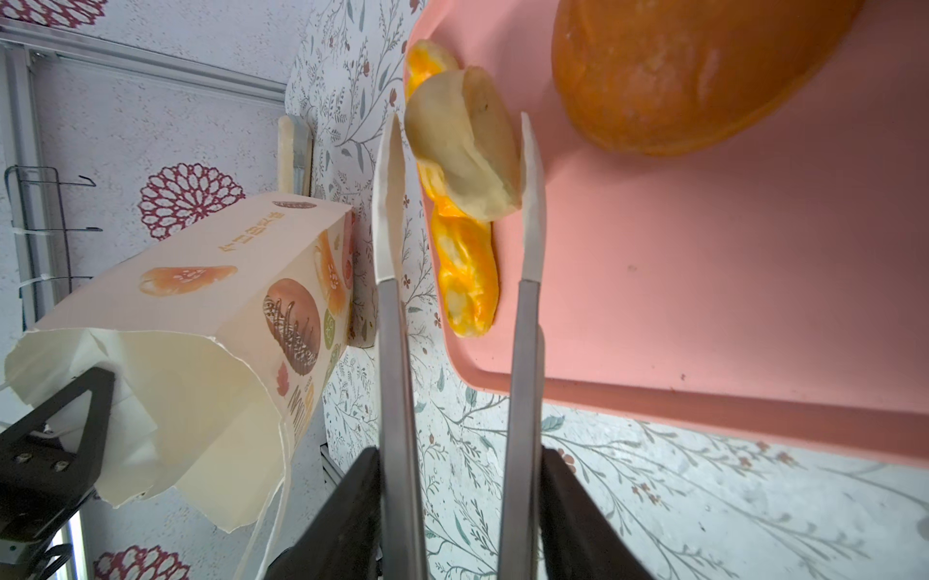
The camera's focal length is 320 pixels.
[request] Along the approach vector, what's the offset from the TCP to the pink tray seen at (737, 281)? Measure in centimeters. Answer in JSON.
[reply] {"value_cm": 4.8}
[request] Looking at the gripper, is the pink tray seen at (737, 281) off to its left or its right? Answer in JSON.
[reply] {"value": "right"}
